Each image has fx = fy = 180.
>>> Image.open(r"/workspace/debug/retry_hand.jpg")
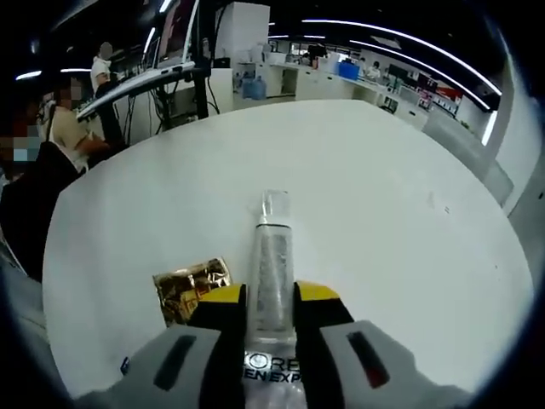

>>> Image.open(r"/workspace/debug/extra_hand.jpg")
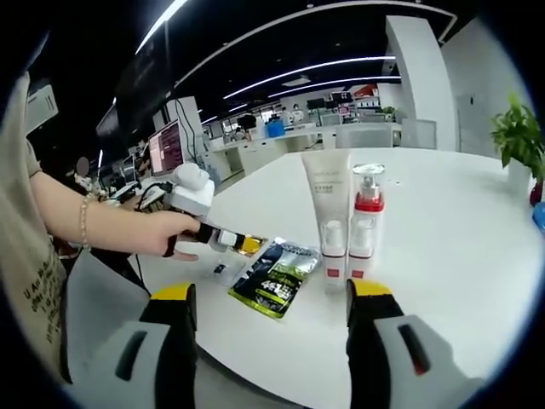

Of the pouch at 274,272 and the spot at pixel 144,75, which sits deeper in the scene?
It would be the spot at pixel 144,75.

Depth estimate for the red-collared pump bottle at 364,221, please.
That's 17.0 cm.

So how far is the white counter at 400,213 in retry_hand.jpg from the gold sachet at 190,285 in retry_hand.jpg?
Approximately 24.1 cm.

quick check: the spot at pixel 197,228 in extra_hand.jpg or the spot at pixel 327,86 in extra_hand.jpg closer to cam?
The closer one is the spot at pixel 197,228 in extra_hand.jpg.

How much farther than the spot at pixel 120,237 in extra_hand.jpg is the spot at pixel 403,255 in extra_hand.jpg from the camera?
7.6 cm behind.

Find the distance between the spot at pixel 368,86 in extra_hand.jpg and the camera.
About 390.6 cm from the camera.

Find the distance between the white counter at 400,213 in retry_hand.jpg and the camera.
The depth is 18.4 cm.

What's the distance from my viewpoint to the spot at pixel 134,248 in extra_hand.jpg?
18.0 cm or so.

